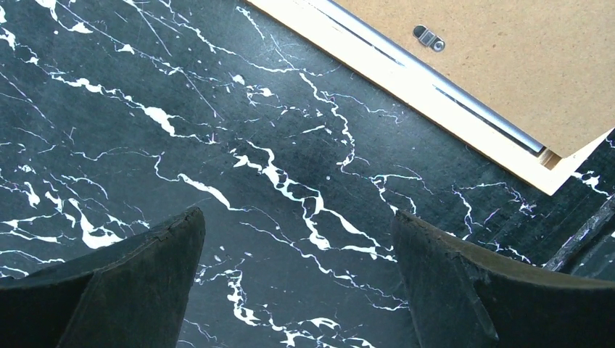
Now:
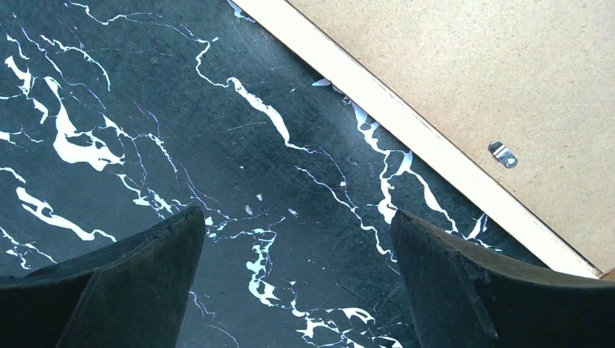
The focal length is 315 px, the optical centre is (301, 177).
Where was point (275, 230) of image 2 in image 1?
[240, 269]
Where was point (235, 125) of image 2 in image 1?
[191, 203]
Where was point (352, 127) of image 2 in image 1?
[270, 188]
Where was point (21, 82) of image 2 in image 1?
[56, 205]
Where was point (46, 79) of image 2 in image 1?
[70, 200]
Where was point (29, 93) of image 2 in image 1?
[62, 210]
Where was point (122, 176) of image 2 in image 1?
hidden
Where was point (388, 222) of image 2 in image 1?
[322, 248]
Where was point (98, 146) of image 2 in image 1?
[109, 235]
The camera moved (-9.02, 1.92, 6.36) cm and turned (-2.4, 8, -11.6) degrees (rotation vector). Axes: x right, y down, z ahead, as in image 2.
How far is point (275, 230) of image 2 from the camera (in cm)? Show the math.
Match in image 1: (240, 269)
Lens distortion: small
Without the rotation = (240, 269) rotated by (2.4, -8, 11.6) degrees = (177, 239)
Parallax in x = 177 - 275 = -98 px
Pixels from centre = 177 - 301 = -124 px
Depth = (focal length × move right - pixels from centre × move ahead) / parallax = (315 × (-9.02) - (-124) × 6.36) / (-98) = (-2841.3 - (-788.64)) / (-98) = -2052.66 / (-98) = 20.9 cm
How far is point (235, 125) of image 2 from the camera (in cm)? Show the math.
Match in image 1: (191, 203)
Lens distortion: small
Without the rotation = (191, 203) rotated by (2.4, -8, 11.6) degrees = (137, 162)
Parallax in x = 137 - 235 = -98 px
Pixels from centre = 137 - 301 = -164 px
Depth = (focal length × move right - pixels from centre × move ahead) / parallax = (315 × (-9.02) - (-164) × 6.36) / (-98) = (-2841.3 - (-1043.04)) / (-98) = -1798.26 / (-98) = 18.3 cm
